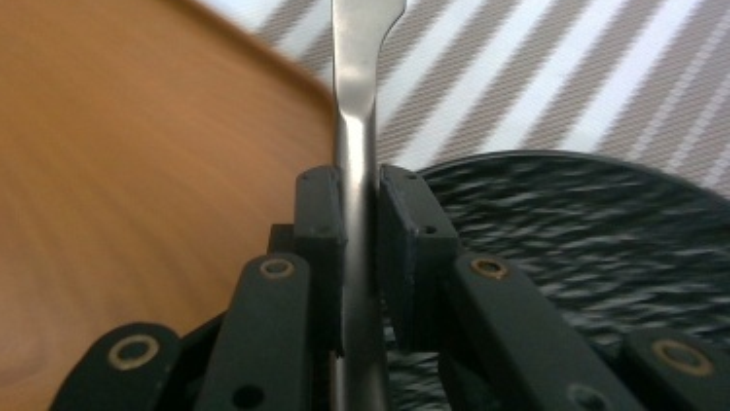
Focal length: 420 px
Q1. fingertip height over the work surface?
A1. ~1.7 inches

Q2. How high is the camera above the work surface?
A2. ~6.1 inches

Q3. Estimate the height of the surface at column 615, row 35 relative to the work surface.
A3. ~0.0 inches

